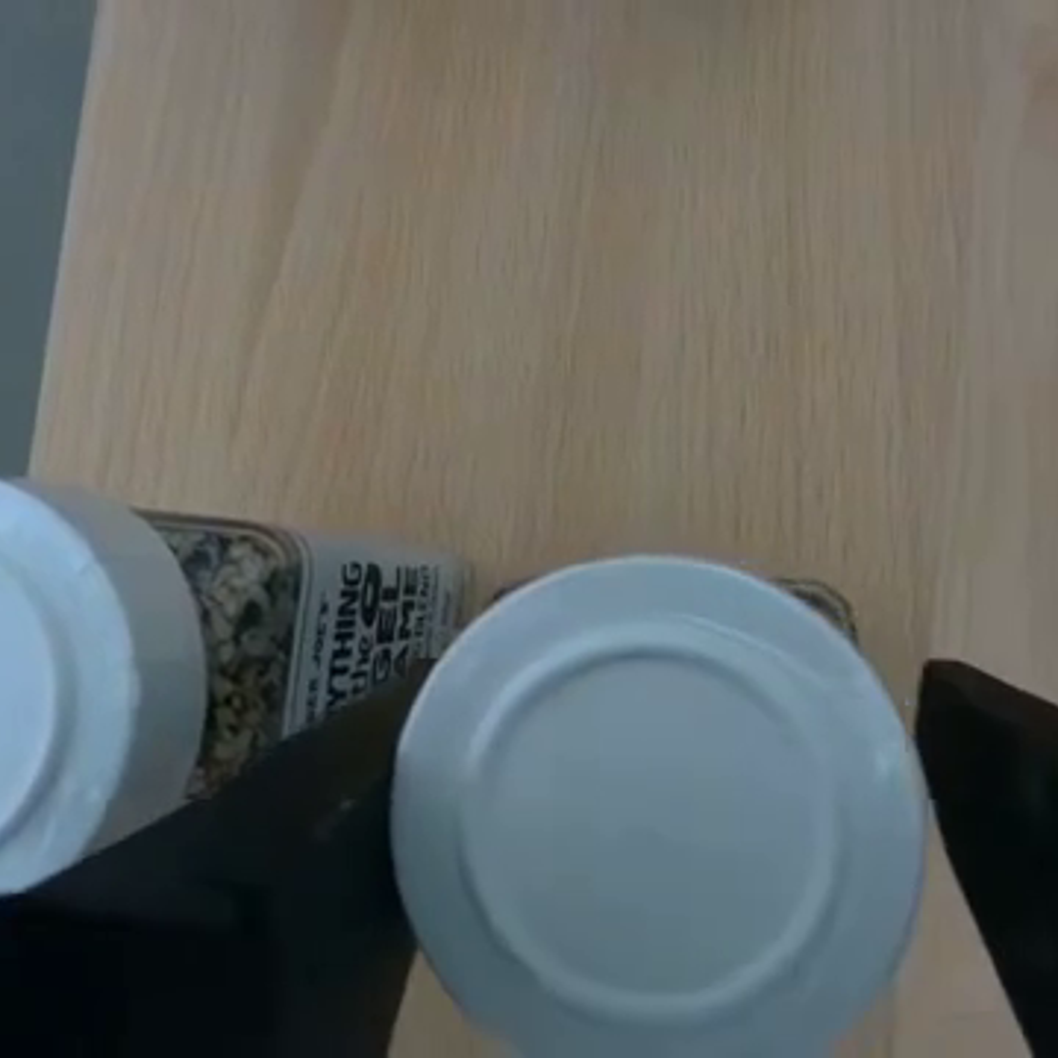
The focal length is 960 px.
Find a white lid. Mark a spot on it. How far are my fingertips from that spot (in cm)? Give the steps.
Where the fingertips would meet: pixel (695, 706), depth ≈ 11.0 cm
White lid: pixel (662, 803), depth ≈ 7.6 cm
Ahead = object depth - fingertip depth = 7.6 - 11.0 = -3.4 cm
Right of the fingertips ≈ -0.6 cm
Down from the fingertips ≈ 0.2 cm
Total distance = √(ahead² + right² + down²) = √((-3.4)² + (-0.6)² + 0.2²) = 3.5 cm
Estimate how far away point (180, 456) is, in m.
0.207
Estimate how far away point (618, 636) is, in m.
0.077
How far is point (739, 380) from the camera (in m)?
0.189
